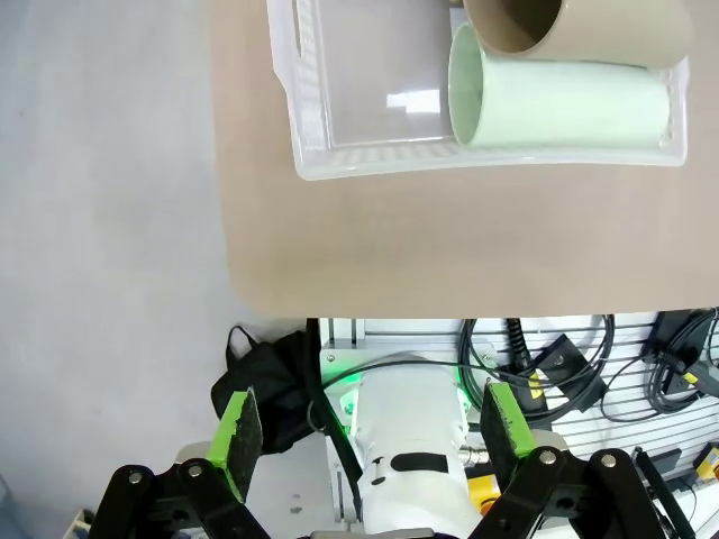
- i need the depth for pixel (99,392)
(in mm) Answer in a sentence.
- The z-distance from the camera to pixel (99,392) is 1612 millimeters.
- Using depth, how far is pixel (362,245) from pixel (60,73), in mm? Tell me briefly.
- Straight-line distance, pixel (362,245) to pixel (60,73): 1528 millimeters.
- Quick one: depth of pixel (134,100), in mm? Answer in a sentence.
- By my estimate, pixel (134,100) is 1143 millimeters from the camera.
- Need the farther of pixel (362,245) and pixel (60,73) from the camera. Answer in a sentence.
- Comparing pixel (60,73) and pixel (362,245), the more distant object is pixel (60,73).
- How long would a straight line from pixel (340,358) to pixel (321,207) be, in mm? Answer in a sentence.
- The distance from pixel (340,358) to pixel (321,207) is 266 millimeters.
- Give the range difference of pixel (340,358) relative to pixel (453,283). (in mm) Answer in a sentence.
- The additional distance from the camera to pixel (340,358), beyond pixel (453,283), is 186 millimeters.
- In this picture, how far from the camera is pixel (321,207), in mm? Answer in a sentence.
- The depth of pixel (321,207) is 334 millimeters.
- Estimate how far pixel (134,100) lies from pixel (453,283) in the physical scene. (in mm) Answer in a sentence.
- A straight line from pixel (453,283) to pixel (134,100) would be 1302 millimeters long.
